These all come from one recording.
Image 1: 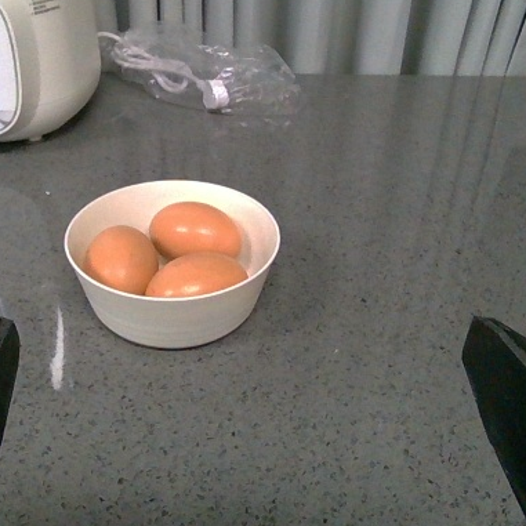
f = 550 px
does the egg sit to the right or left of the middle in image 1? left
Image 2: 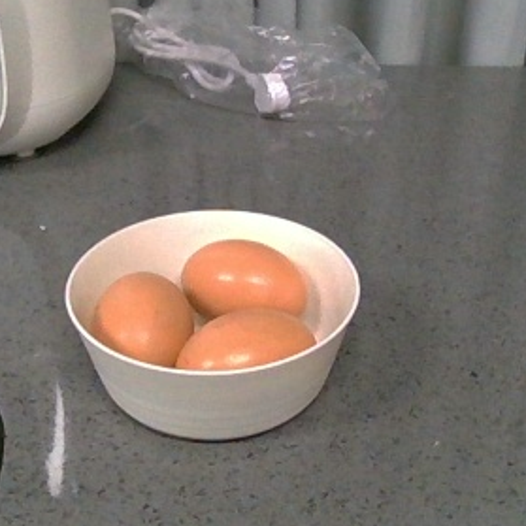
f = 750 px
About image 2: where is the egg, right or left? left
